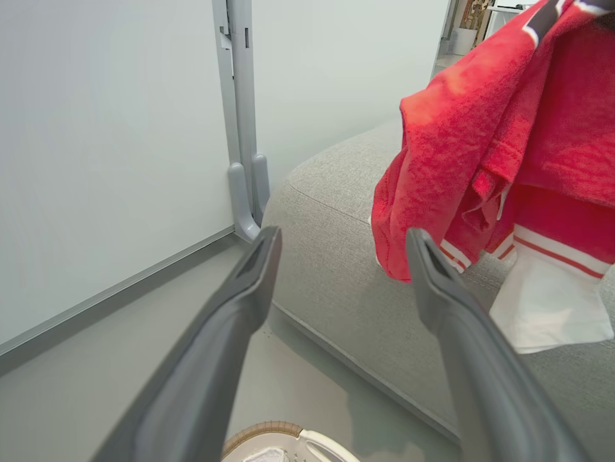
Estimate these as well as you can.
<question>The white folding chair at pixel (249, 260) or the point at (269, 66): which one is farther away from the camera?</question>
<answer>I don't see any white folding chair in this image.</answer>
<question>Is it the case that the point at (37, 85) is closer to the camera than the point at (559, 154)?</question>
<answer>no</answer>
